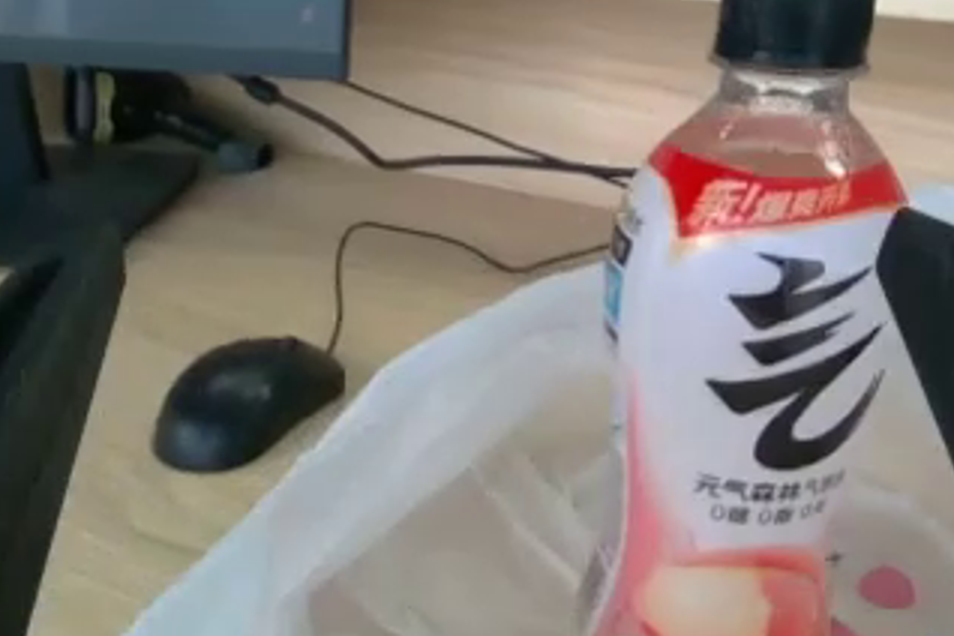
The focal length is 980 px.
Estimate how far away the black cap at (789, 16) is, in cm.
17.0
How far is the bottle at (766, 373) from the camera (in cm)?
19.5
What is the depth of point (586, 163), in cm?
62.5
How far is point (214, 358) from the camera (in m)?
0.407
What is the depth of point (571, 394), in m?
0.334
